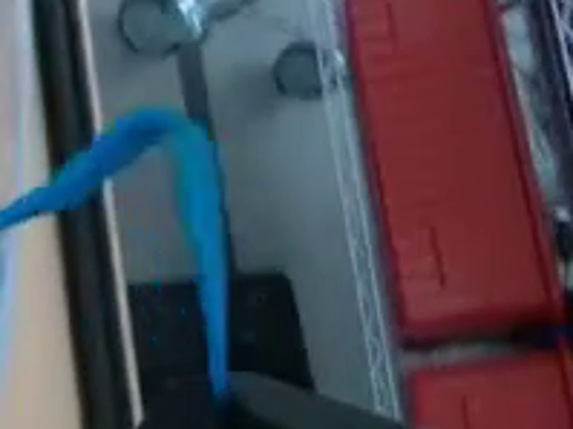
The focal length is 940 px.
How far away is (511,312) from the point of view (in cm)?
129.8

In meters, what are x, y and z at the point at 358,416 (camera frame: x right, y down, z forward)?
(0.006, 0.018, 0.084)

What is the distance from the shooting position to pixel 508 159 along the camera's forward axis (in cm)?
134.1

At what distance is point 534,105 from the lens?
1355mm

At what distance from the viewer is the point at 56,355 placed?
0.460m

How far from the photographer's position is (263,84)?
1.934 m

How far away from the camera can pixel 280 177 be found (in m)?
1.900

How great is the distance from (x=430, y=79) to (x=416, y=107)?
1.83 inches

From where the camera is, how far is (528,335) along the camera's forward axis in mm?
1342

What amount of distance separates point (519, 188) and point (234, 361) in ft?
2.183

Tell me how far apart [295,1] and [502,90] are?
0.376 m

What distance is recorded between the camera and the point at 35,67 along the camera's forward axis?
49.9cm

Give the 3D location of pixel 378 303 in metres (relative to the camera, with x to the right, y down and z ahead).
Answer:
(0.121, 0.125, 1.333)

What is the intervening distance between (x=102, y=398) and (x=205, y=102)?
1.345 meters

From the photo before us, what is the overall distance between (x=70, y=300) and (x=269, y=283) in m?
0.391

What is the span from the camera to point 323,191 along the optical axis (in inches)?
78.74

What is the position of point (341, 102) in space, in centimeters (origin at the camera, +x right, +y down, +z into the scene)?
(7.3, -16.4, 141.0)

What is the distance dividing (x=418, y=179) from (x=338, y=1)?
31.7 centimetres
